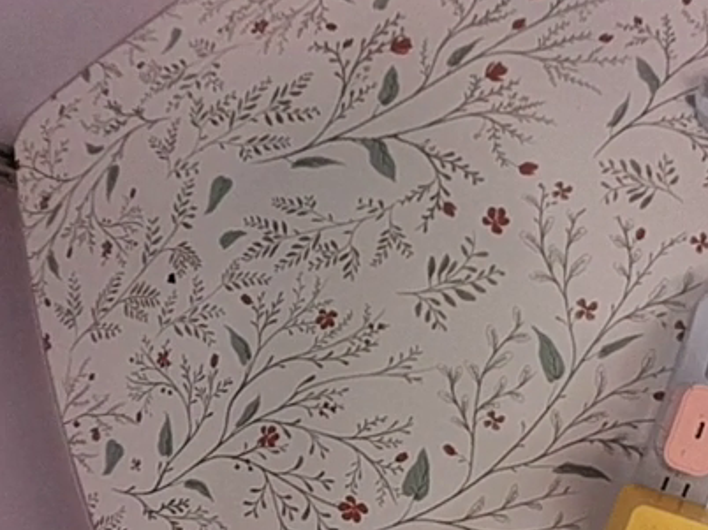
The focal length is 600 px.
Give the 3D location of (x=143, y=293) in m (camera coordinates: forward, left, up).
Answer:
(0.457, 0.167, -0.021)

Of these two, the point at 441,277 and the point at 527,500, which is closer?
the point at 527,500

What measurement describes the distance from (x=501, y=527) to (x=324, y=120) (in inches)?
11.80

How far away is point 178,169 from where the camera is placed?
466 mm

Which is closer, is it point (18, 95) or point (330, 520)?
point (330, 520)

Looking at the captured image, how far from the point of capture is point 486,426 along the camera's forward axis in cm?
34.7

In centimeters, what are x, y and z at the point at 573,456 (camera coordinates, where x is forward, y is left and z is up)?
(32.5, -12.8, -11.3)

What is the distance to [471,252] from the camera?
37.0 centimetres

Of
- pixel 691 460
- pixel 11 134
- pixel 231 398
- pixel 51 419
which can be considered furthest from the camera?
pixel 11 134

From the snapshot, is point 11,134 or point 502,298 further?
point 11,134

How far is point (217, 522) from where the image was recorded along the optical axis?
0.400m

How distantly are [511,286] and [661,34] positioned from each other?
0.668ft

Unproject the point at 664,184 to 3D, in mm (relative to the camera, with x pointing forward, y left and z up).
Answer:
(334, -190, 52)

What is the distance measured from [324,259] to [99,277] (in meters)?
0.209

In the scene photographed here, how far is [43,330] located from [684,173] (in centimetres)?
52.6

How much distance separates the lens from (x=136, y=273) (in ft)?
1.519

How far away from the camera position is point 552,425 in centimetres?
33.3

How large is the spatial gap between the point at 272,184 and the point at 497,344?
0.197m

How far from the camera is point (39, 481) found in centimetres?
47.2

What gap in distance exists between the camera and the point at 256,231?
16.88 inches

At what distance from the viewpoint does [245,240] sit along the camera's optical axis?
0.430 m

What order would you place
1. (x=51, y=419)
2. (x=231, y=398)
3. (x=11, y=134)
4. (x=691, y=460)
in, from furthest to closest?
(x=11, y=134), (x=51, y=419), (x=231, y=398), (x=691, y=460)

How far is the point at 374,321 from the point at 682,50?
27.7 centimetres
